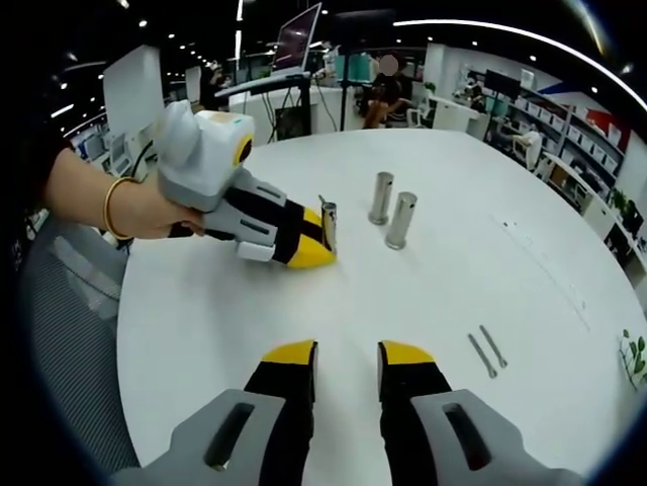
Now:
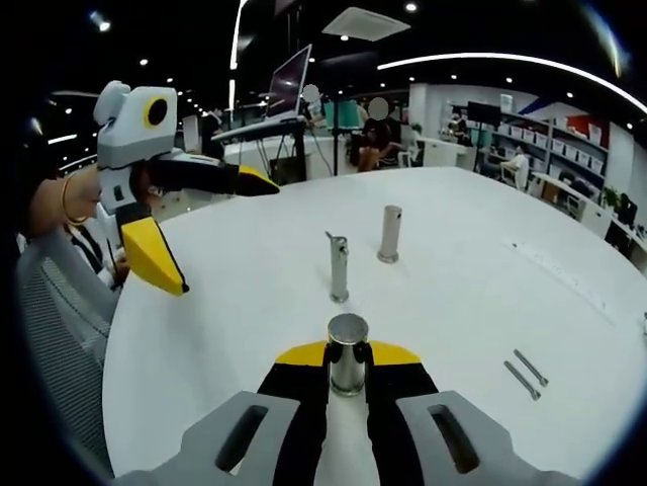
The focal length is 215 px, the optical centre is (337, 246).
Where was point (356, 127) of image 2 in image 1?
[366, 80]
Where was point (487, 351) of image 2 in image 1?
[455, 323]
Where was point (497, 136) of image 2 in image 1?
[513, 108]
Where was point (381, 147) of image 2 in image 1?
[391, 102]
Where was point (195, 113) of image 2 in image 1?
[199, 65]
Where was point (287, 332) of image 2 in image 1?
[280, 285]
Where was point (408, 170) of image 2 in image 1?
[416, 131]
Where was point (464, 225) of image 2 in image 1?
[459, 195]
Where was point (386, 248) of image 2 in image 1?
[377, 212]
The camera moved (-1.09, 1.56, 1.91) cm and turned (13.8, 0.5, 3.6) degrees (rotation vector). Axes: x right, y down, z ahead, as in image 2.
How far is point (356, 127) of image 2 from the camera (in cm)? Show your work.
Same point in image 1: (366, 80)
Lens distortion: too large to triangulate
Estimated depth ≈ 161.1 cm
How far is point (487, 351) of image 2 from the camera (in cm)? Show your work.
Same point in image 1: (455, 323)
Lens distortion: too large to triangulate
Estimated depth ≈ 13.3 cm
